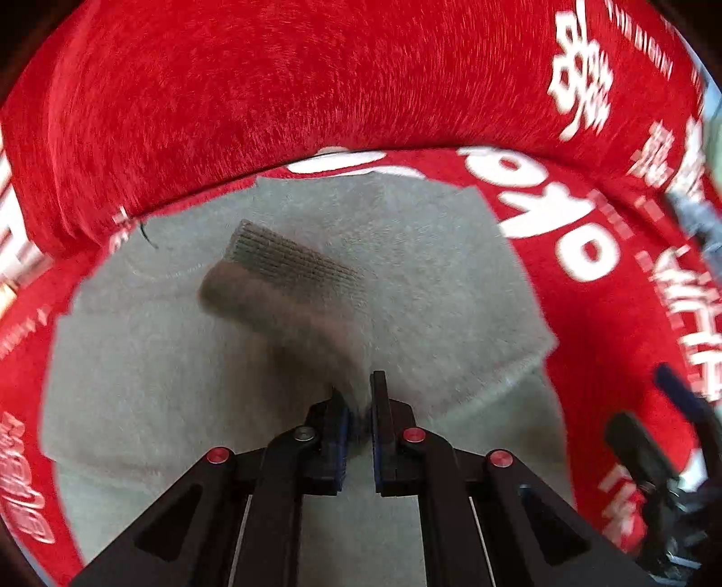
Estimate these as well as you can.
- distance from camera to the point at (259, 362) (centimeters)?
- 14.6 centimeters
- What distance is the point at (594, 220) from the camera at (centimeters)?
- 21.9 centimeters
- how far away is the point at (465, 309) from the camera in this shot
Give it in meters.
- 0.162 meters
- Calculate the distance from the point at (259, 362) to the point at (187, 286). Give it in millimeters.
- 86 millimeters
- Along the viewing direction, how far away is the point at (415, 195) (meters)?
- 0.206 meters
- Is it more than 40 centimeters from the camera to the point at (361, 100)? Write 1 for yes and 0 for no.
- 0
